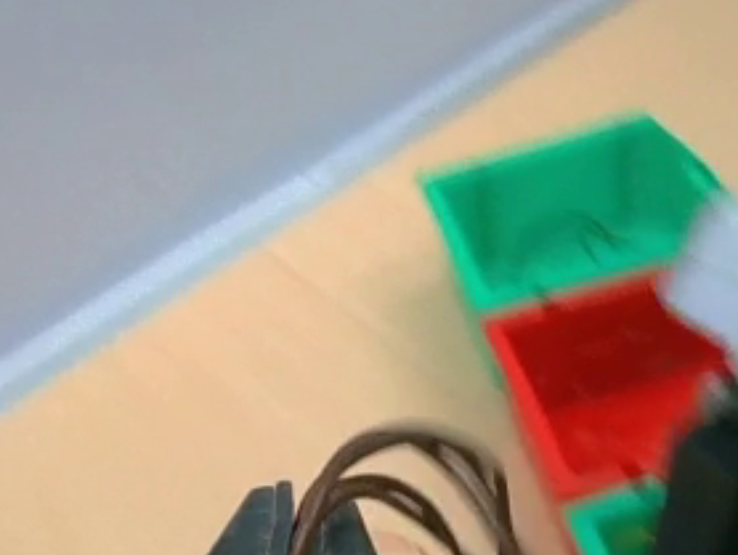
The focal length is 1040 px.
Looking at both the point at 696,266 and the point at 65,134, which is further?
the point at 65,134

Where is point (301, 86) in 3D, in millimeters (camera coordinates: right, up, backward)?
(-47, 129, -727)

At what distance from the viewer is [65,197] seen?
25.51 inches

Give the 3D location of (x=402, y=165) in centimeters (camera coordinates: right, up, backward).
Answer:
(2.3, 7.7, -75.1)

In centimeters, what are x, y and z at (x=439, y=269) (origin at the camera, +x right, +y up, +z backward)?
(4.4, 0.4, -67.0)

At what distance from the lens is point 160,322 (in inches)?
26.61

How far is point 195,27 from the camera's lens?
653 millimetres

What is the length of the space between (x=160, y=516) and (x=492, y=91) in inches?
16.24

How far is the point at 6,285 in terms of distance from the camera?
648mm

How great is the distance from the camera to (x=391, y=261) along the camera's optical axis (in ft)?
2.234

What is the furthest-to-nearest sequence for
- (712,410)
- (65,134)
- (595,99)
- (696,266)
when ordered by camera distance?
1. (595,99)
2. (65,134)
3. (712,410)
4. (696,266)

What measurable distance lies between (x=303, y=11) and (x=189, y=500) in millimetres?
329

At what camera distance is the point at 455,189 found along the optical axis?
612 millimetres

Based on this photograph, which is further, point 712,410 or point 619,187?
point 619,187

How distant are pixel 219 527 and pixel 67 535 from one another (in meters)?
0.088

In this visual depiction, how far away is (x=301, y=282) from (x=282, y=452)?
13.6cm

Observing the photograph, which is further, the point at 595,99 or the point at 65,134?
the point at 595,99

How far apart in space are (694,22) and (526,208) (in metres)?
0.282

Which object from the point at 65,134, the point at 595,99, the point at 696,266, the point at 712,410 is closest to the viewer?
the point at 696,266

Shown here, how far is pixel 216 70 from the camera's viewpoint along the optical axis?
678 millimetres

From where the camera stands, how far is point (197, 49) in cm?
66.1

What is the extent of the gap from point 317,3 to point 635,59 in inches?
9.85

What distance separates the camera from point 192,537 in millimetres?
549
